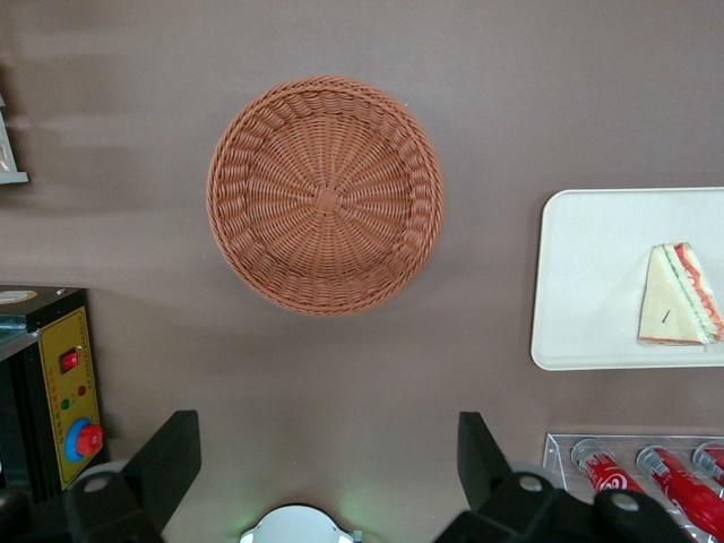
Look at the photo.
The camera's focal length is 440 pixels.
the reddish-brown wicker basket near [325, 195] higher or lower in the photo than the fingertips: Higher.
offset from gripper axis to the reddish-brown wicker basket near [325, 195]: Left by 38 millimetres, up by 90 millimetres.
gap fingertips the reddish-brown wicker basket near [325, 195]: 448 millimetres.
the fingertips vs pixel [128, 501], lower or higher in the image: Higher.
